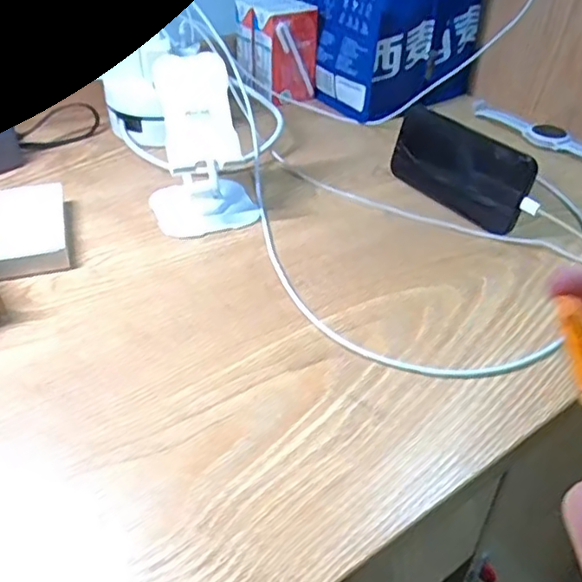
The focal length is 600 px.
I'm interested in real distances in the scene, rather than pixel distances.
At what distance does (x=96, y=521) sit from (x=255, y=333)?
157 mm

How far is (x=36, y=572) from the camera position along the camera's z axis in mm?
280

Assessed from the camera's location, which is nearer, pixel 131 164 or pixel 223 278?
pixel 223 278

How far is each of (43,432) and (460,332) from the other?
0.274 meters

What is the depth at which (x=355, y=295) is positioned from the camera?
448 mm

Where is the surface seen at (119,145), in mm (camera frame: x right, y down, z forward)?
(-183, -155, 644)

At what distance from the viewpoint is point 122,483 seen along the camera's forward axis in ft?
1.048

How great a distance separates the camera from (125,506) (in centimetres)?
30.8

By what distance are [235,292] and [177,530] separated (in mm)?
192

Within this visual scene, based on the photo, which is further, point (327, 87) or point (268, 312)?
point (327, 87)

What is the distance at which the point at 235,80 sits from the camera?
61.1 cm

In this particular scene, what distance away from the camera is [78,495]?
1.029 feet

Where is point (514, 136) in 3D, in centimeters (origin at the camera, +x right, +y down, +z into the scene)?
(25.3, -17.6, 68.7)

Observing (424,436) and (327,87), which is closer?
(424,436)

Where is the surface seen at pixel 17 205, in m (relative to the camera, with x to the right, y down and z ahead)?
(-0.227, -0.071, 0.501)

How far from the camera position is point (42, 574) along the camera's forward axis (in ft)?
0.918

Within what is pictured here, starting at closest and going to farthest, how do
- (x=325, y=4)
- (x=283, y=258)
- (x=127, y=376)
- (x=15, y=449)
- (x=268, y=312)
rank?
(x=15, y=449), (x=127, y=376), (x=268, y=312), (x=283, y=258), (x=325, y=4)

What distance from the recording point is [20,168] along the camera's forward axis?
59.5 centimetres

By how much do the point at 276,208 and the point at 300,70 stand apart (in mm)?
270

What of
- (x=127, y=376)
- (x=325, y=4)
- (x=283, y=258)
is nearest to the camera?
(x=127, y=376)

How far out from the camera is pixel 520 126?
681mm

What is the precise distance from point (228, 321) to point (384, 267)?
0.136 meters

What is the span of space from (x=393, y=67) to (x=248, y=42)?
179mm
